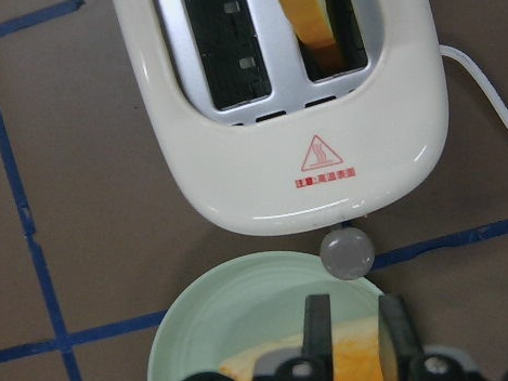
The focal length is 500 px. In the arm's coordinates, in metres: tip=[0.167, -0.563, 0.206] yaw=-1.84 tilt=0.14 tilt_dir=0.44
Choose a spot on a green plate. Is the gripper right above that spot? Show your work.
Green plate: pixel (245, 304)
Where the gripper would land: (357, 280)
Offset right in the picture ≈ -0.084 m
Offset up in the picture ≈ -0.054 m
Picture right, in the arm's axes = (cos(yaw), sin(yaw)) = (cos(-1.84), sin(-1.84)) = (-0.266, -0.964)
Picture up, in the arm's axes = (-sin(yaw), cos(yaw)) = (0.964, -0.266)
Move = offset right × picture right + offset up × picture up = -0.084 × (-0.266, -0.964) + (-0.054) × (0.964, -0.266) = (-0.030, 0.095) m
Target = tip + move = (0.167, -0.563) + (-0.030, 0.095) = (0.137, -0.468) m
Length of the move = √((-0.030)² + 0.095²) = 0.100 m
Lined up (within 0.02 m)? 0.100 ≥ 0.02, so no
